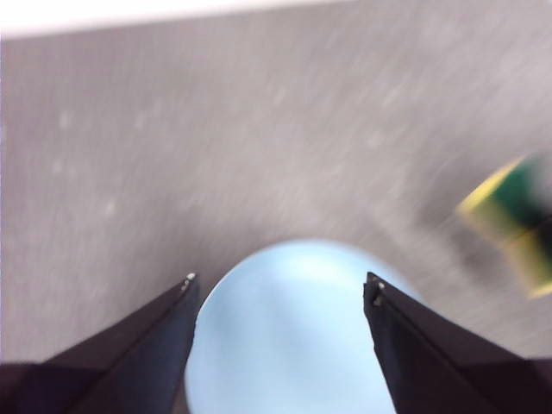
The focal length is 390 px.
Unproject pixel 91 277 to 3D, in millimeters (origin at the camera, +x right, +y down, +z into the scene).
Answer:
(-172, 63, 355)

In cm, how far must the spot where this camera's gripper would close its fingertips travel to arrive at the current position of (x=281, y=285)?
23.9

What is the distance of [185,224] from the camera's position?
1.321 ft

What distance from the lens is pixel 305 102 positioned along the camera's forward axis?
555 millimetres

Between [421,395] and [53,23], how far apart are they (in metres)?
0.680

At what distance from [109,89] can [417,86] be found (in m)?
0.446

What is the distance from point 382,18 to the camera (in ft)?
2.395

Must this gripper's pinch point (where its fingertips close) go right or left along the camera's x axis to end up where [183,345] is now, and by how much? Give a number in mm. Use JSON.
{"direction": "left", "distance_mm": 28}

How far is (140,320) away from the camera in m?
0.096

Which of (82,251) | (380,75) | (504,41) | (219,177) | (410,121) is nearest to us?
(82,251)

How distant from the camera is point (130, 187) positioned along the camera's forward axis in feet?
1.392

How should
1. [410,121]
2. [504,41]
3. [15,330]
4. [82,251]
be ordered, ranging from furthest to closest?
[504,41], [410,121], [82,251], [15,330]

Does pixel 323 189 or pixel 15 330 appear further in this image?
pixel 323 189

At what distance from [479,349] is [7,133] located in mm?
526

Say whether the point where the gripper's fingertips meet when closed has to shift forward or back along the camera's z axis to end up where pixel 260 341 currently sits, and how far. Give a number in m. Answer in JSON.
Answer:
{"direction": "forward", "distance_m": 0.201}

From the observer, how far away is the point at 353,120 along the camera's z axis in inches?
21.36

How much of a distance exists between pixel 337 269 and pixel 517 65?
21.96 inches

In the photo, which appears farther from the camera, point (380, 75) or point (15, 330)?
point (380, 75)

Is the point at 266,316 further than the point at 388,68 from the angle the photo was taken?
No

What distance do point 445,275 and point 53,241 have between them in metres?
0.385

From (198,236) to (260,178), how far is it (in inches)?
4.15

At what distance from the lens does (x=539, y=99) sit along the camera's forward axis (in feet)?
2.052

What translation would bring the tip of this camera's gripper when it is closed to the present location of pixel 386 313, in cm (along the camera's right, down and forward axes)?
(2.9, 0.2, -2.4)

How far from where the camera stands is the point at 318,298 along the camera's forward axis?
1.193ft

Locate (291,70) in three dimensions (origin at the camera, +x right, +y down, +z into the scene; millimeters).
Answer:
(13, -210, 598)

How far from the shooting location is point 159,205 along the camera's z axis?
414mm

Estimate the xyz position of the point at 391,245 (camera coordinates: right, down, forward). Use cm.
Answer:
(11.5, 4.0, 41.6)
